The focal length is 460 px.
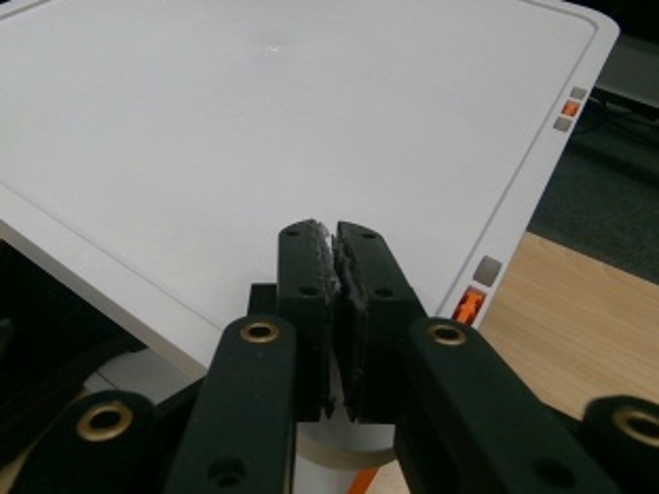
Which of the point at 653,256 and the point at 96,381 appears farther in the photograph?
the point at 653,256

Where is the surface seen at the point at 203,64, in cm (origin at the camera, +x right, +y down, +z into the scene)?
(-5.6, -8.1, 20.0)

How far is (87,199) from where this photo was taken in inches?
5.51

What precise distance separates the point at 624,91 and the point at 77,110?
1635mm

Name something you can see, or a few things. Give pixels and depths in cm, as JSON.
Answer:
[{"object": "white top plate", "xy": [191, 129], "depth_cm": 16.9}]

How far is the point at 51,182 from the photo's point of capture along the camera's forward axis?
5.61 inches

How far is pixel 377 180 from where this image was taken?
0.527ft

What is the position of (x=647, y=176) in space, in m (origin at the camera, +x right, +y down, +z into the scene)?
(1.019, -0.228, 1.566)

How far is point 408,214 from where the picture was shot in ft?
0.491

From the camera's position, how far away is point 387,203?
5.98 inches

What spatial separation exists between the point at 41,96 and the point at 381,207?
0.140 meters

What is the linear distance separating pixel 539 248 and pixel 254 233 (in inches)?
11.95

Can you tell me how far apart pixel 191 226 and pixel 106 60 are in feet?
0.373

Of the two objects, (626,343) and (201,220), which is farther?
(626,343)

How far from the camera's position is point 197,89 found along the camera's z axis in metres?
0.187

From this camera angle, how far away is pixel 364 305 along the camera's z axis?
7.6cm

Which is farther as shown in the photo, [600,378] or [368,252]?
[600,378]

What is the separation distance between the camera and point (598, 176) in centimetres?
154.3
